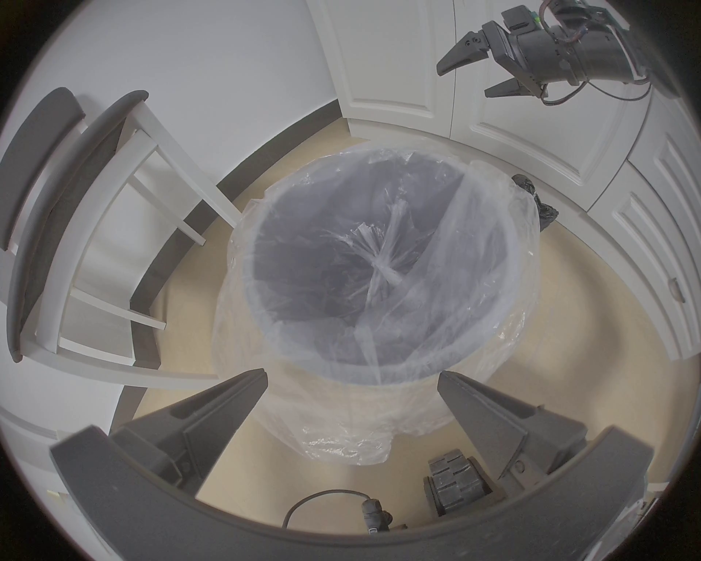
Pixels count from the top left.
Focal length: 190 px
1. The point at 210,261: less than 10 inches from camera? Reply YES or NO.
NO
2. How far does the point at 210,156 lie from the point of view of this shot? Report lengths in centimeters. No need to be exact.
48 centimeters
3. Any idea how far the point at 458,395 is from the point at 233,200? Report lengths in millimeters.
841 millimeters
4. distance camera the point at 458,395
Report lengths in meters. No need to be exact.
0.07 meters
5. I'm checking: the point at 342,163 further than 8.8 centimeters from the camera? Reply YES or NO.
YES
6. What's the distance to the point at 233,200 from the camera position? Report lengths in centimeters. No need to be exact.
63 centimeters
